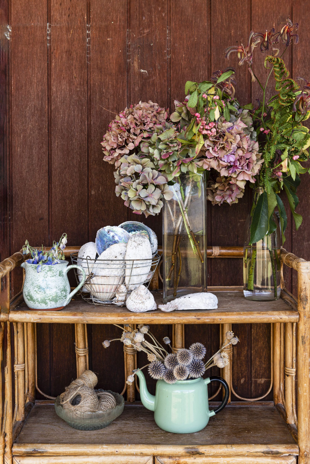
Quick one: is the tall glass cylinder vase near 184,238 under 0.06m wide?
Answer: no
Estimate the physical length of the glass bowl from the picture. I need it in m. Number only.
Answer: 0.16
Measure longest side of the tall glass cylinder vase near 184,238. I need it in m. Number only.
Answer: 0.31
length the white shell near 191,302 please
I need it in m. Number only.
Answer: 0.14
